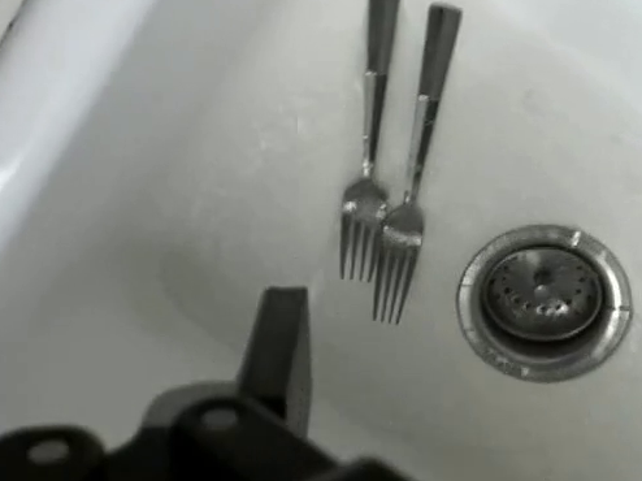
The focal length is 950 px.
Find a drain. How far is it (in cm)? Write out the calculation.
Pixel: (545, 312)
Edge pixels: (458, 303), (629, 303)
Apparent size = 629 - 458 = 171 px
Real size ≈ 11.2 cm
Distance from the camera = focal length · real size / apparent size = 950 · 11.2 / 171 = 62.2 cm
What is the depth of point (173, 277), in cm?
63.4
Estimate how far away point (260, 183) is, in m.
0.612
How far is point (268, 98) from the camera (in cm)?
59.4
